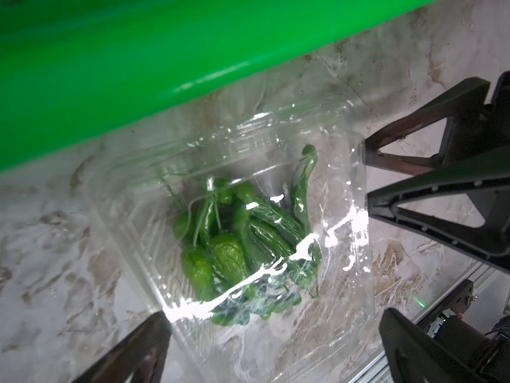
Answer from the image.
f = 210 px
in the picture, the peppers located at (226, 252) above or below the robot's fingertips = above
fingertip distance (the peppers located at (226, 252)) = 62 mm
